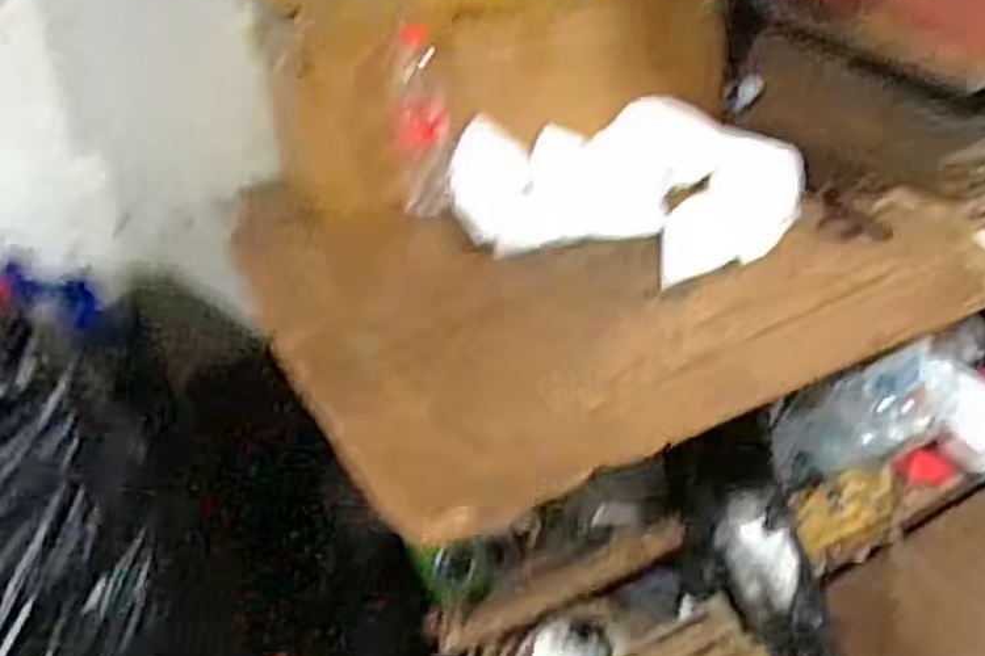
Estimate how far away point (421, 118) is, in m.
1.242
